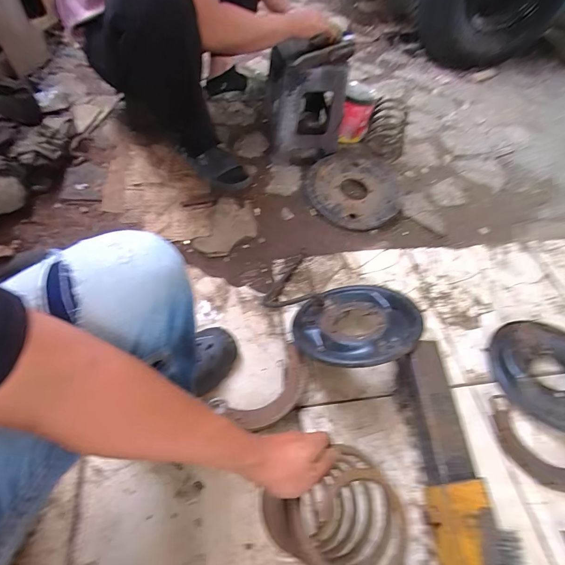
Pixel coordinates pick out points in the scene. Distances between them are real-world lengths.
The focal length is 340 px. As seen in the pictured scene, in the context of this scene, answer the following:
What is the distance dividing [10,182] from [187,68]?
537 mm

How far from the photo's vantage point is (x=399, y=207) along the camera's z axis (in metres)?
1.060

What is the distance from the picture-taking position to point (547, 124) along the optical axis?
150.2 centimetres

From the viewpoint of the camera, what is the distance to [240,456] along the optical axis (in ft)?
1.154

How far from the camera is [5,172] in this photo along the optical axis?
2.699 ft

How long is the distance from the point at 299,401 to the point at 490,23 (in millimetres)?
1814

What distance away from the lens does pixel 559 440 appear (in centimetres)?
72.7

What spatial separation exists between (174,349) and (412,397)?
1.412 ft

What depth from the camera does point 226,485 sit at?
2.059ft

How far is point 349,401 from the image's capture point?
0.741m

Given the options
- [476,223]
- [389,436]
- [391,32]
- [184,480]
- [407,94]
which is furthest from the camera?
[391,32]

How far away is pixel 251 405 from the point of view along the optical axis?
2.347ft

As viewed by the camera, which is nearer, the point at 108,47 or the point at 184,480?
the point at 184,480

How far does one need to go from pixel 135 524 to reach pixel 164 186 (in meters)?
0.820

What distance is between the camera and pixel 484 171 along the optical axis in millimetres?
1253

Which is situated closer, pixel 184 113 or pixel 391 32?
pixel 184 113

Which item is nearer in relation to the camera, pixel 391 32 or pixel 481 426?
pixel 481 426

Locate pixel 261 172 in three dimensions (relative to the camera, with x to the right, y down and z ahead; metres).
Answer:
(-0.070, -0.365, 1.121)

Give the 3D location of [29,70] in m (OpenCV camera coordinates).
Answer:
(-0.888, -0.744, 1.174)

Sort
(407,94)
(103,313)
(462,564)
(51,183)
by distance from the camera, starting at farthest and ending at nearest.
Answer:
(407,94), (51,183), (462,564), (103,313)

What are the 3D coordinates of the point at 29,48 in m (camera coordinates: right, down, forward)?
(-0.875, -0.809, 1.154)

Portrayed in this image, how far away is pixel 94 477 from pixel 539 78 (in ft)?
7.744

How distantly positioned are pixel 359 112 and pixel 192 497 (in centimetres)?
116.2
